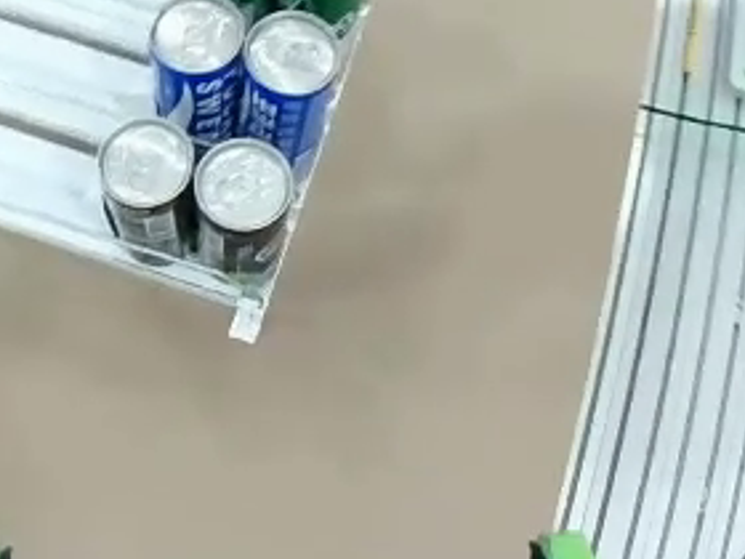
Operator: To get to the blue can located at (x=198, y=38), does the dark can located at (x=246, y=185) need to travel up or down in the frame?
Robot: up
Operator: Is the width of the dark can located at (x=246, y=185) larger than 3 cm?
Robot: yes
